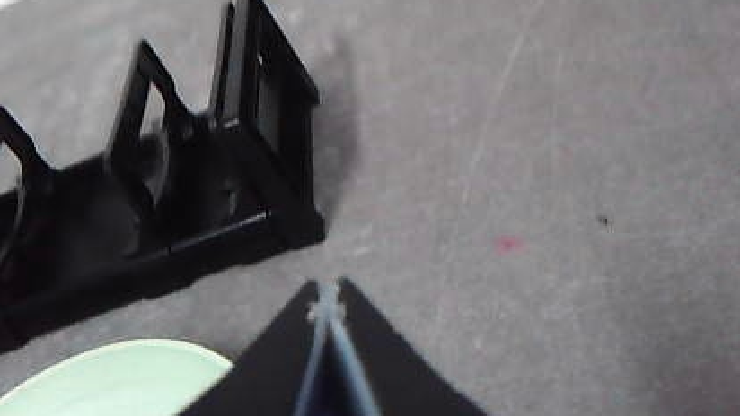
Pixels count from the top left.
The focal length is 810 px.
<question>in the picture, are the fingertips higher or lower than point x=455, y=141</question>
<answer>Lower</answer>
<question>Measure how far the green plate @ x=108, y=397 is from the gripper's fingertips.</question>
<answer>Around 0.229 meters</answer>
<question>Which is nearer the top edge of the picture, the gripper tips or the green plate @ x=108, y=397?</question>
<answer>The gripper tips</answer>
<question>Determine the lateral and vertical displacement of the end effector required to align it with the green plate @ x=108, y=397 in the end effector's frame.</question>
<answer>Left by 0.089 meters, down by 0.143 meters</answer>
